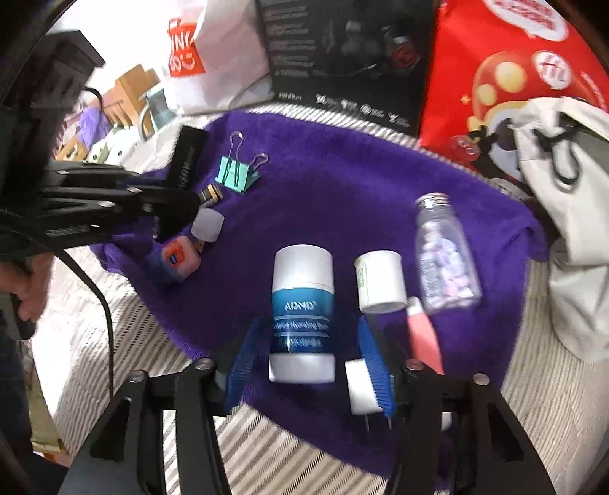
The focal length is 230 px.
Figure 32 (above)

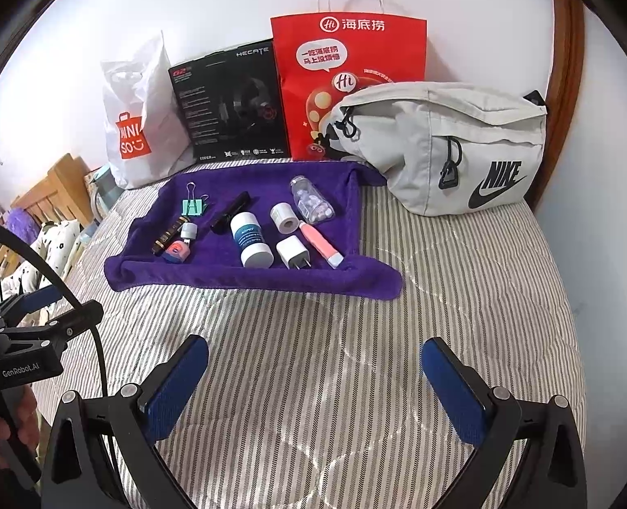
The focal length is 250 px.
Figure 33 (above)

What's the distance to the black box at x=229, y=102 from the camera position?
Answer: 14.8 inches.
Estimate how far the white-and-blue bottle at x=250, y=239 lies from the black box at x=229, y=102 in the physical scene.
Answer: 11.3 inches.
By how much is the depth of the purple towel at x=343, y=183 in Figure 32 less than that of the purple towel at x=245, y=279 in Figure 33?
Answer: 2.5 inches.
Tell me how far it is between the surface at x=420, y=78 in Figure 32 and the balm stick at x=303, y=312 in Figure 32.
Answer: 9.5 inches.
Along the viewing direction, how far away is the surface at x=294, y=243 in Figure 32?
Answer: 6.9 inches.
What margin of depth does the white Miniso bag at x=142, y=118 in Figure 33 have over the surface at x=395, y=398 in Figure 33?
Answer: 5.7 inches.
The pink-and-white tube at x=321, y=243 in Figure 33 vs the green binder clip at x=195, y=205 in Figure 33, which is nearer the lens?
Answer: The pink-and-white tube.
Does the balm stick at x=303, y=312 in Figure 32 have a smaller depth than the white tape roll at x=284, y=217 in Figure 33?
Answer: Yep.
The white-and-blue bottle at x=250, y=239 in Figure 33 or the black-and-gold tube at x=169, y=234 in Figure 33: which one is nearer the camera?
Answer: The white-and-blue bottle.
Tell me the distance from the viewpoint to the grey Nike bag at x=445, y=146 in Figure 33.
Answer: 9.8 inches.
